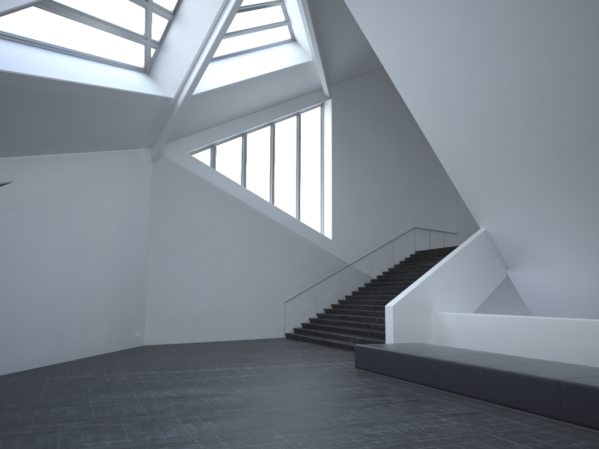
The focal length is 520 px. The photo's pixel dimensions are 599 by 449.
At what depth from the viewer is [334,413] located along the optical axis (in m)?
6.60

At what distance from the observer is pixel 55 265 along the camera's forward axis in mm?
11207

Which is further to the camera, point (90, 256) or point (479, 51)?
point (90, 256)

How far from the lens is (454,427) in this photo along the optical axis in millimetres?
5956

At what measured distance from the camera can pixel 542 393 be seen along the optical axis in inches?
235

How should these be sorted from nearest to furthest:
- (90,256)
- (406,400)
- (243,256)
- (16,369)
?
(406,400)
(16,369)
(90,256)
(243,256)

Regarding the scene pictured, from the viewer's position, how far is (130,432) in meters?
5.61

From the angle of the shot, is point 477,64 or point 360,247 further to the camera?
point 360,247

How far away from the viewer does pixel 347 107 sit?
21993 mm

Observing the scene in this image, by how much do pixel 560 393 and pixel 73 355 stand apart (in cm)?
1013

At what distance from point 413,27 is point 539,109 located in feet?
10.7

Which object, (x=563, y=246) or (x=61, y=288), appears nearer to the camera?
(x=61, y=288)

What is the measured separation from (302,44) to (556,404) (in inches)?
594

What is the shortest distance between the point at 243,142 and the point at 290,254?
444 centimetres

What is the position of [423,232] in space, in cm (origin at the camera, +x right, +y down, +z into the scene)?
(581, 37, 2438)

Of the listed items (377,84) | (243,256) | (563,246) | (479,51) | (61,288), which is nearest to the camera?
(479,51)

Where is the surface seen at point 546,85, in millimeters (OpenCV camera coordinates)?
(4800, -2710, 10075)

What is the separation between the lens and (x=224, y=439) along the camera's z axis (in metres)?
5.36

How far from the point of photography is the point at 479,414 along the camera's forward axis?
662cm

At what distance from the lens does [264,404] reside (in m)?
7.11

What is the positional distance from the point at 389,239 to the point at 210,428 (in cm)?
1780

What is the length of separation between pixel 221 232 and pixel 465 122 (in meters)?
8.60

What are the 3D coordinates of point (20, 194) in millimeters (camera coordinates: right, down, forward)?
(-5485, -581, 10207)
